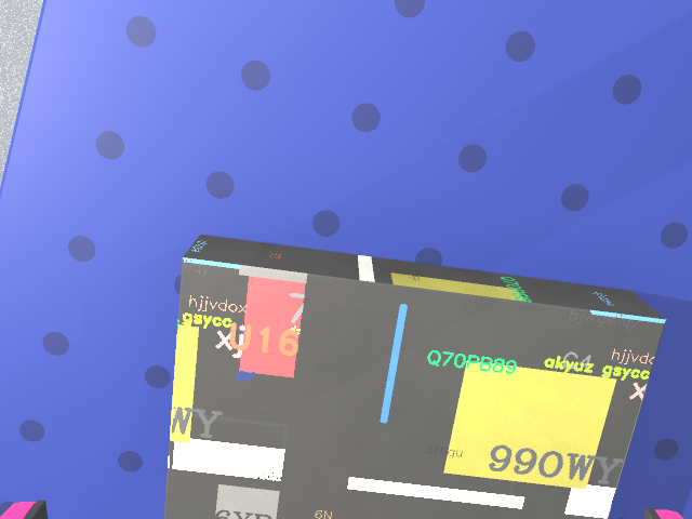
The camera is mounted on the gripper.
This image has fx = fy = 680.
the spot at (x=47, y=424) z-depth - 32.0cm
the box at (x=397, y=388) z-depth - 27.6cm
the spot at (x=465, y=62) z-depth - 27.3cm
